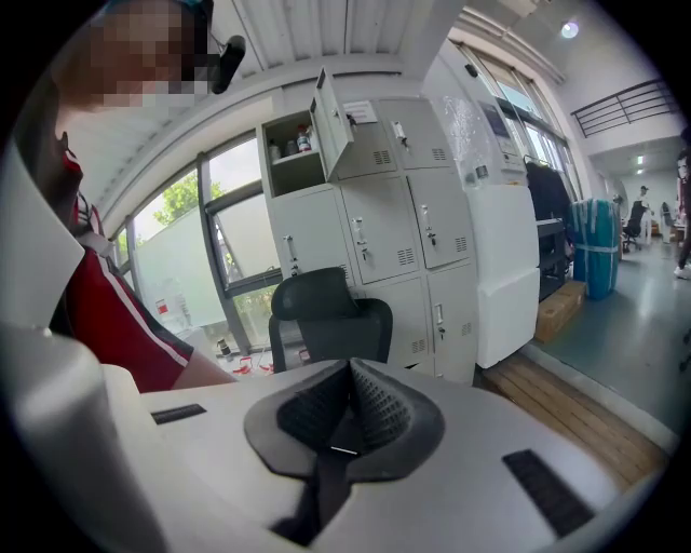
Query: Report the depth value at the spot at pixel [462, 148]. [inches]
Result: Approx. 24.0 in
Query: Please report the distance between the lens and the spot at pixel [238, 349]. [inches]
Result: Approx. 58.3 in
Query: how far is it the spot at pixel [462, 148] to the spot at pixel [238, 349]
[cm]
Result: Approx. 243.5 cm
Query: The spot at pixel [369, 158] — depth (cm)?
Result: Approx. 61.1 cm
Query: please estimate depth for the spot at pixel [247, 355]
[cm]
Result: Approx. 145.4 cm
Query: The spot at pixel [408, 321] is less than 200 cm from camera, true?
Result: Yep
